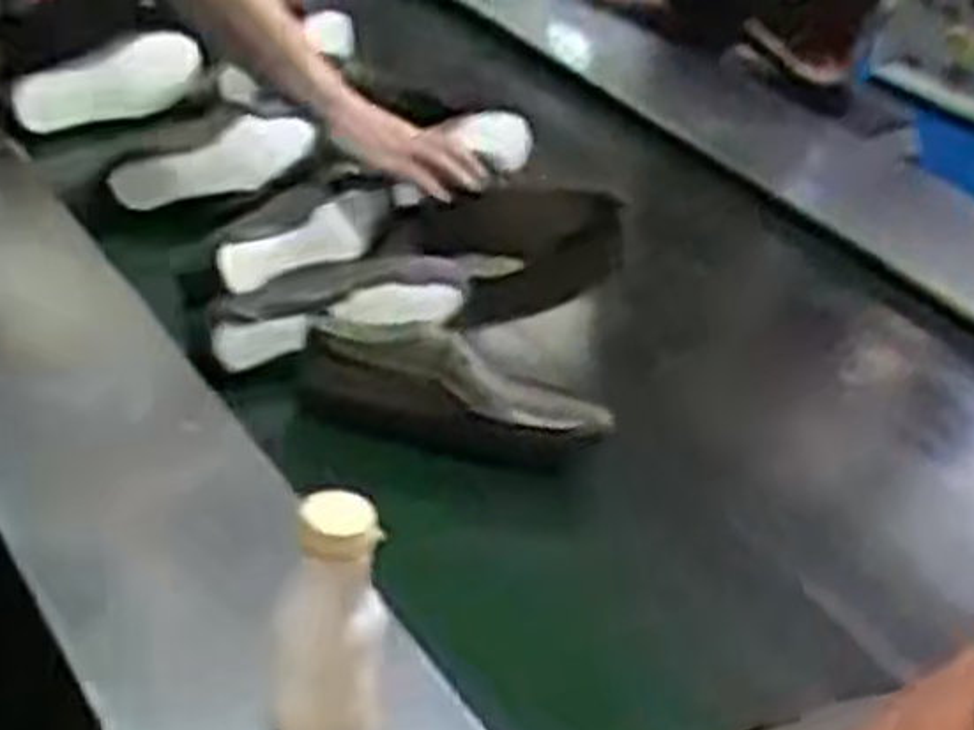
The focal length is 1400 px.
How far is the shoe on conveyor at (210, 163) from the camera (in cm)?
156.0
